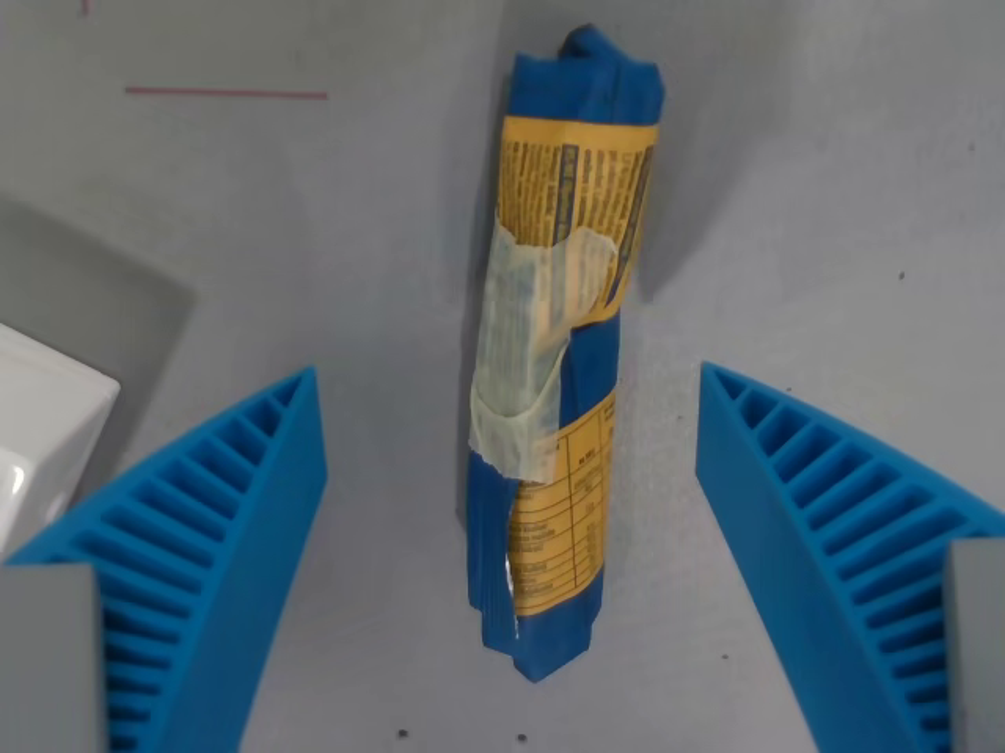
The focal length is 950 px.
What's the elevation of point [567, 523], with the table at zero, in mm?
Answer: It's 29 millimetres up.
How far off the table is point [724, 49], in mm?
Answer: Its height is 0 millimetres.
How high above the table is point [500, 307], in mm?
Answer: Its height is 26 millimetres.
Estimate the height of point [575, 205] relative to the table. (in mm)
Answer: It's 34 millimetres up.
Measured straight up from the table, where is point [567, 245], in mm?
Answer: It's 34 millimetres up.
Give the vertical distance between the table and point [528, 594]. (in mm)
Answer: It's 33 millimetres up.
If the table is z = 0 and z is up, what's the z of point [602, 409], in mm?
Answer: It's 19 millimetres up.
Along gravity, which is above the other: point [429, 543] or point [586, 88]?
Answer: Point [586, 88] is higher.
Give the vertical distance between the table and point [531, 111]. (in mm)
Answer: It's 28 millimetres up.
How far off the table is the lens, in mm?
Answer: It's 223 millimetres up.
